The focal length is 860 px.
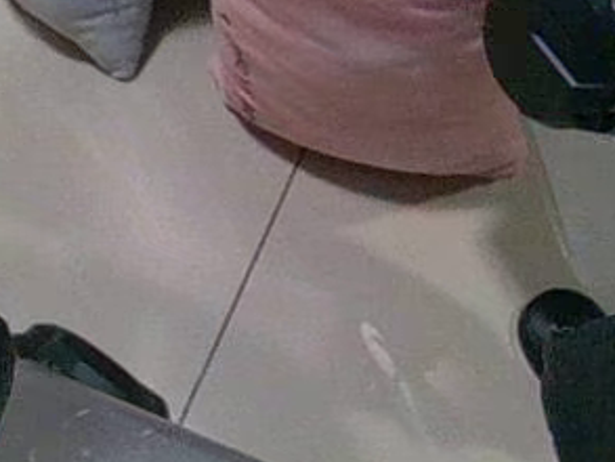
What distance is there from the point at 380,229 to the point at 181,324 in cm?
17.3

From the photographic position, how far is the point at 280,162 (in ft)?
2.308

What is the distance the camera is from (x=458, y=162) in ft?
2.175

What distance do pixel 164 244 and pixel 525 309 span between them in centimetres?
28.1

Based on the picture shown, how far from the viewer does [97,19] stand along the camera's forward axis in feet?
2.332

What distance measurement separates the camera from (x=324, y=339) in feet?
2.153

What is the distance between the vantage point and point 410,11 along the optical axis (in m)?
0.499

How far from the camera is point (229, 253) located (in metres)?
0.675

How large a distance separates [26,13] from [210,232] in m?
0.266

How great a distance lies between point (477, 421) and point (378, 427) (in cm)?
7.2

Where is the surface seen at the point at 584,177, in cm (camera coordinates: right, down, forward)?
(14.8, -2.8, 48.8)

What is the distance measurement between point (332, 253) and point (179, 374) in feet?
0.500

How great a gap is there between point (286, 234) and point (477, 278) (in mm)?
150

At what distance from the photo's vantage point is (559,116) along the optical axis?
1.508 ft

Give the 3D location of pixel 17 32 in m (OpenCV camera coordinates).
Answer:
(-0.253, -0.174, 0.737)

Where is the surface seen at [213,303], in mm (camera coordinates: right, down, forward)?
(-73, 56, 660)

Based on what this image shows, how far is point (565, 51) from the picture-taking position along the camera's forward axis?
433mm

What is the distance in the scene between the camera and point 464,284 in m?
0.677
